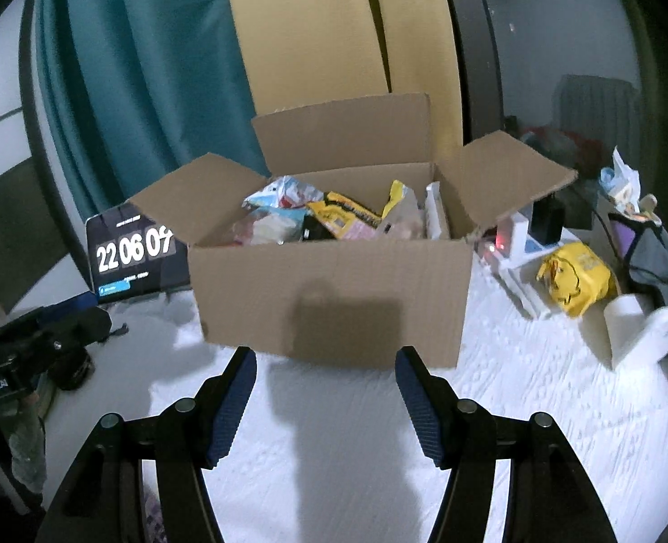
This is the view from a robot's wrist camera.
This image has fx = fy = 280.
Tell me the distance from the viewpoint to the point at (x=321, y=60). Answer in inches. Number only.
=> 11.6
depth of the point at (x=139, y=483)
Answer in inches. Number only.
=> 1.9
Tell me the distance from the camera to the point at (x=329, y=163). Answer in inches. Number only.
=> 16.1
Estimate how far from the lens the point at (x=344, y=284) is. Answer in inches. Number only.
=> 8.7
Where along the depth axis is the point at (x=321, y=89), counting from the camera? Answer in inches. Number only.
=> 12.8
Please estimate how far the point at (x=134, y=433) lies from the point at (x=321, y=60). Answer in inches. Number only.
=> 16.2
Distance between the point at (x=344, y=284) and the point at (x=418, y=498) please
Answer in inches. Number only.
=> 7.2
